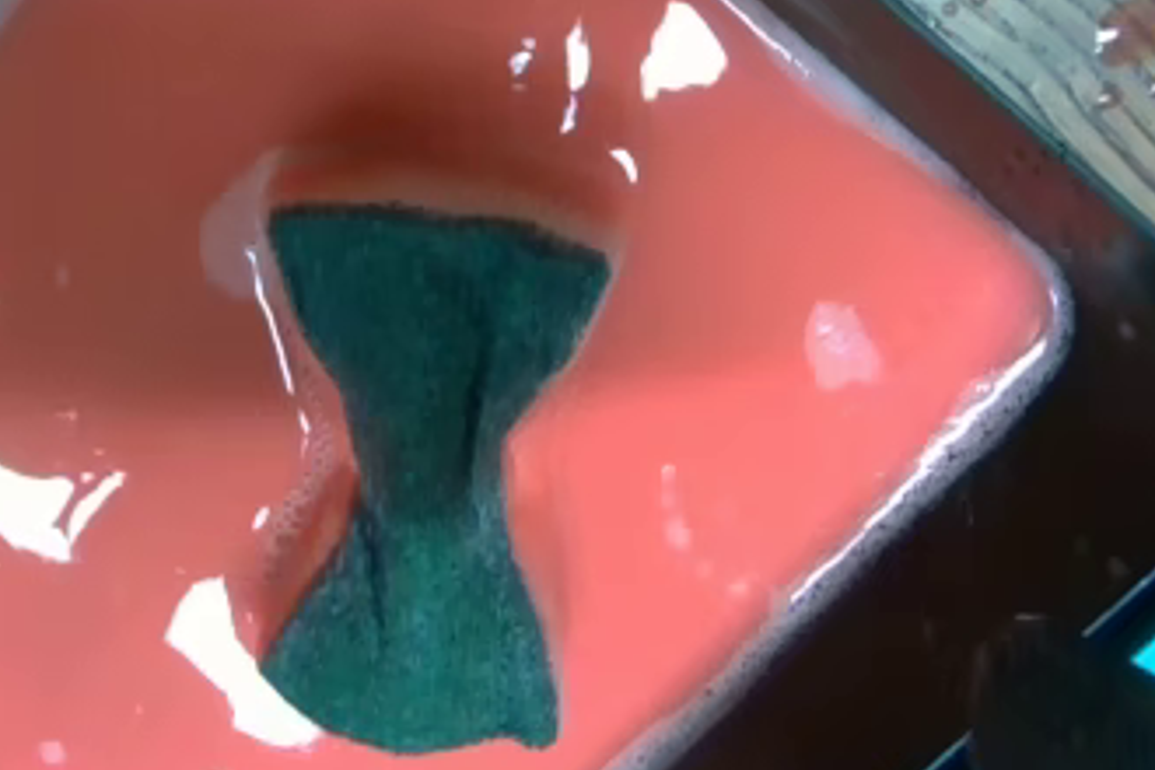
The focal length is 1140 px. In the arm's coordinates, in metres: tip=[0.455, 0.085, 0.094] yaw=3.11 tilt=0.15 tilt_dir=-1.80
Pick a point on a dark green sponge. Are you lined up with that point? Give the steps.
Dark green sponge: pixel (442, 302)
Going straight down, the gripper lands at: (407, 357)
Offset right in the picture: about 0.006 m
Offset up in the picture: about 0.008 m
Picture right, in the arm's axes = (cos(yaw), sin(yaw)) = (cos(3.11), sin(3.11)) = (-1.000, 0.032)
Picture up, in the arm's axes = (-sin(yaw), cos(yaw)) = (-0.032, -1.000)
Move = offset right * picture right + offset up * picture up = 0.006 * (-1.000, 0.032) + 0.008 * (-0.032, -1.000) = (-0.006, -0.008) m
New position = tip + move = (0.455, 0.085) + (-0.006, -0.008) = (0.449, 0.077) m
Distance to move = sqrt((-0.006)^2 + (-0.008)^2) = 0.010 m
Lined up (within 0.02 m)? 0.010 < 0.02, so yes
